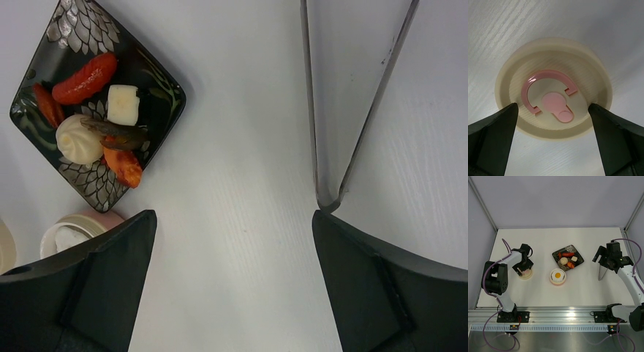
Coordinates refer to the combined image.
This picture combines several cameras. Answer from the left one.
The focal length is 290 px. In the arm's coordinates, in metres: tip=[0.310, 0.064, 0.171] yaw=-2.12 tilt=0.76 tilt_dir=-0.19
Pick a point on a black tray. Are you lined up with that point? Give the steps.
Black tray: at (163, 80)
Going straight down, the gripper lands at: (285, 172)
Offset right in the image ≈ -0.126 m
Offset up in the image ≈ 0.095 m
Image right, in the arm's axes = (cos(yaw), sin(yaw)) = (cos(-2.12), sin(-2.12)) = (-0.522, -0.853)
Image up, in the arm's axes = (-sin(yaw), cos(yaw)) = (0.853, -0.522)
Move = offset right × image right + offset up × image up = -0.126 × (-0.522, -0.853) + 0.095 × (0.853, -0.522) = (0.147, 0.058) m
New position = tip + move = (0.310, 0.064) + (0.147, 0.058) = (0.457, 0.122) m
Length of the move = √(0.147² + 0.058²) = 0.158 m
Lined up (within 0.02 m)? 0.158 ≥ 0.02, so no
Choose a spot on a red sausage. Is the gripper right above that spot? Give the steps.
Red sausage: at (86, 77)
Going straight down, the gripper lands at: (285, 172)
Offset right in the image ≈ -0.209 m
Offset up in the image ≈ 0.102 m
Image right, in the arm's axes = (cos(yaw), sin(yaw)) = (cos(-2.12), sin(-2.12)) = (-0.522, -0.853)
Image up, in the arm's axes = (-sin(yaw), cos(yaw)) = (0.853, -0.522)
Move = offset right × image right + offset up × image up = -0.209 × (-0.522, -0.853) + 0.102 × (0.853, -0.522) = (0.196, 0.125) m
New position = tip + move = (0.310, 0.064) + (0.196, 0.125) = (0.506, 0.189) m
Length of the move = √(0.196² + 0.125²) = 0.232 m
Lined up (within 0.02 m)? 0.232 ≥ 0.02, so no
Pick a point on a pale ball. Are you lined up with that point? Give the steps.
Pale ball: at (79, 139)
Going straight down, the gripper lands at: (285, 172)
Offset right in the image ≈ -0.224 m
Offset up in the image ≈ 0.035 m
Image right, in the arm's axes = (cos(yaw), sin(yaw)) = (cos(-2.12), sin(-2.12)) = (-0.522, -0.853)
Image up, in the arm's axes = (-sin(yaw), cos(yaw)) = (0.853, -0.522)
Move = offset right × image right + offset up × image up = -0.224 × (-0.522, -0.853) + 0.035 × (0.853, -0.522) = (0.147, 0.173) m
New position = tip + move = (0.310, 0.064) + (0.147, 0.173) = (0.457, 0.237) m
Length of the move = √(0.147² + 0.173²) = 0.227 m
Lined up (within 0.02 m)? 0.227 ≥ 0.02, so no
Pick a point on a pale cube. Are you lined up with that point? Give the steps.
Pale cube: at (122, 104)
Going straight down, the gripper lands at: (285, 172)
Offset right in the image ≈ -0.168 m
Offset up in the image ≈ 0.072 m
Image right, in the arm's axes = (cos(yaw), sin(yaw)) = (cos(-2.12), sin(-2.12)) = (-0.522, -0.853)
Image up, in the arm's axes = (-sin(yaw), cos(yaw)) = (0.853, -0.522)
Move = offset right × image right + offset up × image up = -0.168 × (-0.522, -0.853) + 0.072 × (0.853, -0.522) = (0.149, 0.106) m
New position = tip + move = (0.310, 0.064) + (0.149, 0.106) = (0.459, 0.170) m
Length of the move = √(0.149² + 0.106²) = 0.183 m
Lined up (within 0.02 m)? 0.183 ≥ 0.02, so no
